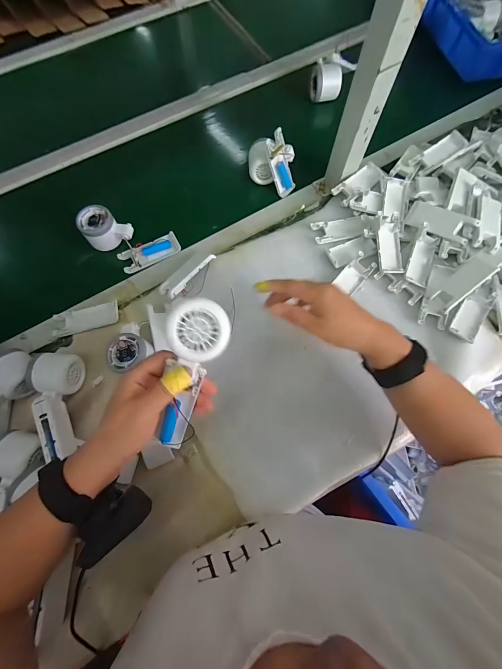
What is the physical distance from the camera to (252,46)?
70.2cm

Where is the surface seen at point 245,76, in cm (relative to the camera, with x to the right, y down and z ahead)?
(-1.2, -55.8, 63.9)

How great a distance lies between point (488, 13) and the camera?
62.5 centimetres

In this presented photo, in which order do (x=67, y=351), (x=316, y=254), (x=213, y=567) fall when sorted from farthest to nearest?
(x=316, y=254)
(x=67, y=351)
(x=213, y=567)

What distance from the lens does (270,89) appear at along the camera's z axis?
62.9 centimetres

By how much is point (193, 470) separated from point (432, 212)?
1.816 ft

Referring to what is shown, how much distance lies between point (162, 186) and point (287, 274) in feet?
0.951

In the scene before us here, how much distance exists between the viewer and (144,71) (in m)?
0.800

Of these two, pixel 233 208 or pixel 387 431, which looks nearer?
pixel 387 431

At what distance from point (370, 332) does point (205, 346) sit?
7.01 inches

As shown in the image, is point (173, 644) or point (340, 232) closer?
point (173, 644)

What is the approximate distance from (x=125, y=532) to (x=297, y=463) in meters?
0.233

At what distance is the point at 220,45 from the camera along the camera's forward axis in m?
0.735

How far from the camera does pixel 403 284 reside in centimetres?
47.9

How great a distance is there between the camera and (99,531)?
242 mm

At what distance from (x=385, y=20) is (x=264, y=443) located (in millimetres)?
536

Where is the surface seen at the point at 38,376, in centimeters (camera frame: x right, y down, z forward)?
(-28.3, 5.8, 36.8)

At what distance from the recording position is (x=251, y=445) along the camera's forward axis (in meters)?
0.406

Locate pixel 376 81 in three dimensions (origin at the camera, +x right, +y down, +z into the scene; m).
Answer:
(0.164, -0.331, 0.390)

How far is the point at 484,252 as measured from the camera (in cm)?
46.9

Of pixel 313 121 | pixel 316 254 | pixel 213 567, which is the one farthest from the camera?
pixel 313 121

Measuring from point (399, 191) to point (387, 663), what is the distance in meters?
0.591

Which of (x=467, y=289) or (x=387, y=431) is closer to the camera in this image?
(x=387, y=431)
